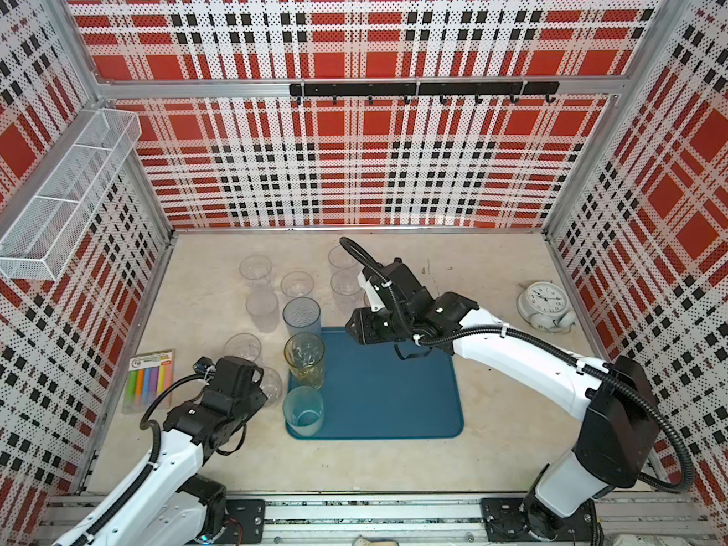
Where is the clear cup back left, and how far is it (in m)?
(295, 284), 1.081 m
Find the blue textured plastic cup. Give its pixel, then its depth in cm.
(301, 314), 94.2 cm
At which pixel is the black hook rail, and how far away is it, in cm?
(407, 90), 89.6 cm
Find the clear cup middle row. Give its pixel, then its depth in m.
(297, 284), 1.082 m
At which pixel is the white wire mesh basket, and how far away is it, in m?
(45, 235), 0.707 m
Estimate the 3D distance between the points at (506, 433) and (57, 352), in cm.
92.9
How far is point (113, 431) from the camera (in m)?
0.872
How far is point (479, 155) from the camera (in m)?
1.087
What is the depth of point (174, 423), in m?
0.577
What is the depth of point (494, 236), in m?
1.238
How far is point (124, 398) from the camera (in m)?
0.896
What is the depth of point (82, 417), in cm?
87.6
